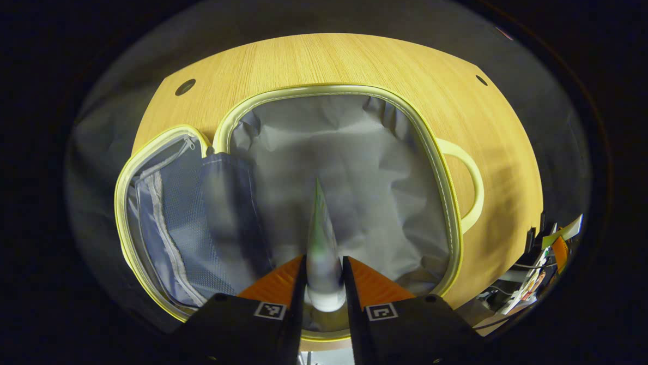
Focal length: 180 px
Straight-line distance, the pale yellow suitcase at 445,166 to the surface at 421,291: 7.0 inches.
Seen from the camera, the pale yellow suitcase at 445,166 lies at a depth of 6.0 inches.
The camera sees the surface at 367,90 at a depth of 6.8 inches.
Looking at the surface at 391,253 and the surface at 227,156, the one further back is the surface at 391,253.
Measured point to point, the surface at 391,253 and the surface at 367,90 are 9.2 inches apart.
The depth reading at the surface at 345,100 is 7.3 inches.
